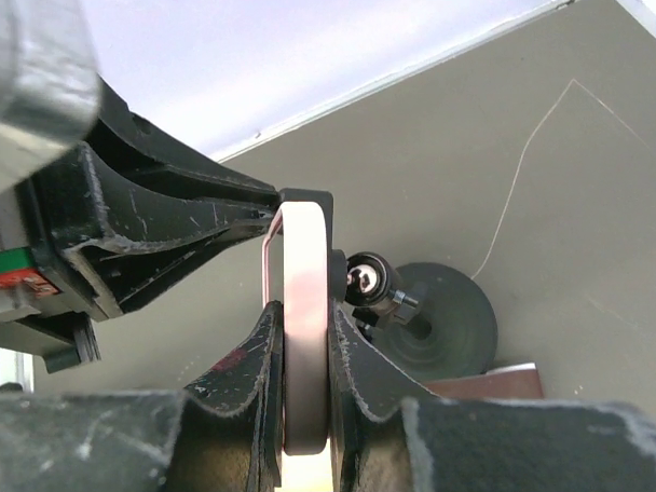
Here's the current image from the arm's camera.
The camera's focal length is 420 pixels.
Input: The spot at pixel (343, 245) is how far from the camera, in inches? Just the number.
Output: 16.0
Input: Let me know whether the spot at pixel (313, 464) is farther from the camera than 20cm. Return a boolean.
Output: true
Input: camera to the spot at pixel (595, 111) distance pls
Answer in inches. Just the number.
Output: 15.9
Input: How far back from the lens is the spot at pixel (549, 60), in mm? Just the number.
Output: 437
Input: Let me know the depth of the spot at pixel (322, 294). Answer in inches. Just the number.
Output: 4.5
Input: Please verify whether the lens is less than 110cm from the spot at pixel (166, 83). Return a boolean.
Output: true
